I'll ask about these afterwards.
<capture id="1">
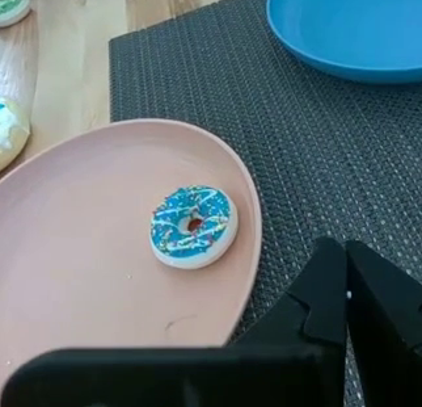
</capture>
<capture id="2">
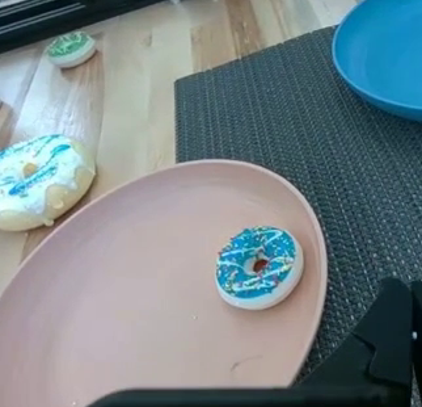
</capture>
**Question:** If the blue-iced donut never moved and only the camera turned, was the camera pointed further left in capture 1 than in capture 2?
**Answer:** no

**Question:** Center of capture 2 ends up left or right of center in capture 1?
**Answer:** left

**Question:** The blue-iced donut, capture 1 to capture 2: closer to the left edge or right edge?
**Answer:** right edge

